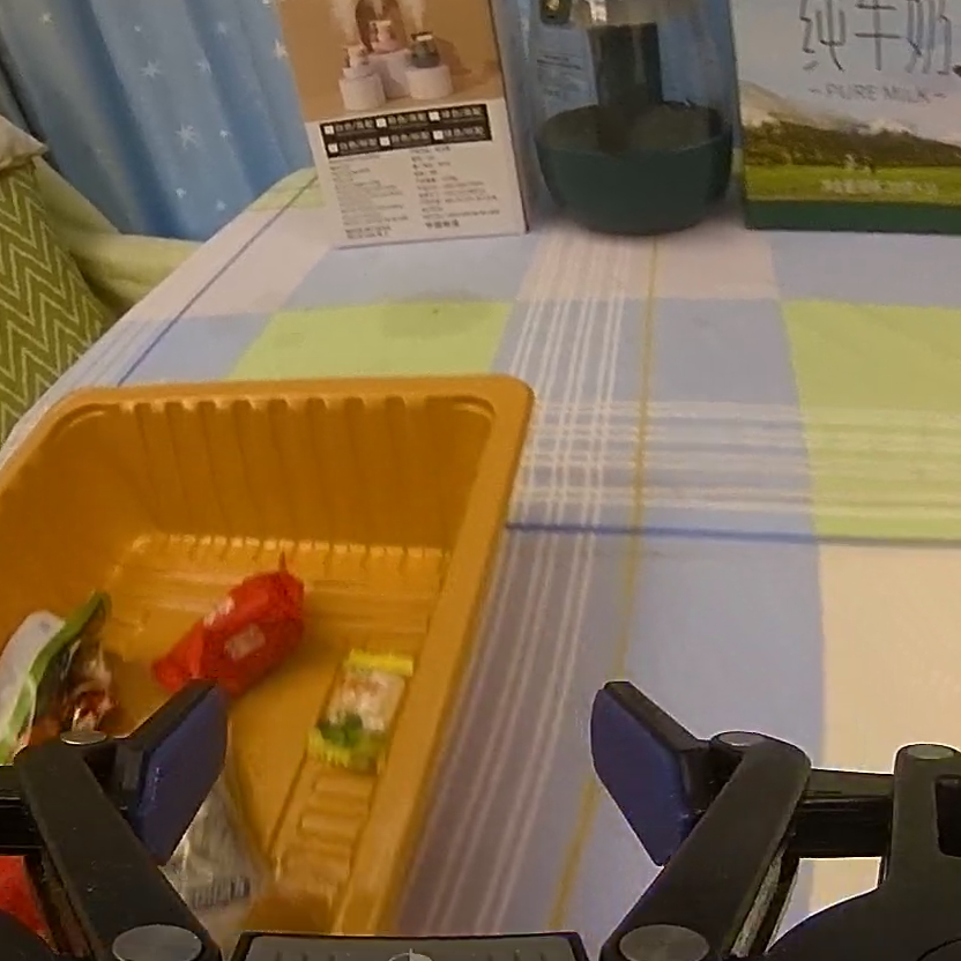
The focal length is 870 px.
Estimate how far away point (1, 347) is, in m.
1.07
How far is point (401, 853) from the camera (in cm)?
18.2
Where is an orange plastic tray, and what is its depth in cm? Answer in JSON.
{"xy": [479, 478], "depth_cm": 27.3}
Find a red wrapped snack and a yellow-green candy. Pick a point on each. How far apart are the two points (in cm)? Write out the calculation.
Red wrapped snack: pixel (239, 631), depth ≈ 29.7 cm
Yellow-green candy: pixel (360, 709), depth ≈ 27.8 cm
Difference across the image ≈ 4.9 cm
Depth difference = 29.7 − 27.8 = 1.9 cm
Distance = √(difference across the image² + depth difference²) = √(4.9² + 1.9²) = 5.3 cm
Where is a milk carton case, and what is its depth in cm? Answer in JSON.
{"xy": [936, 74], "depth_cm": 38.7}
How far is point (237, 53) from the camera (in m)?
1.04
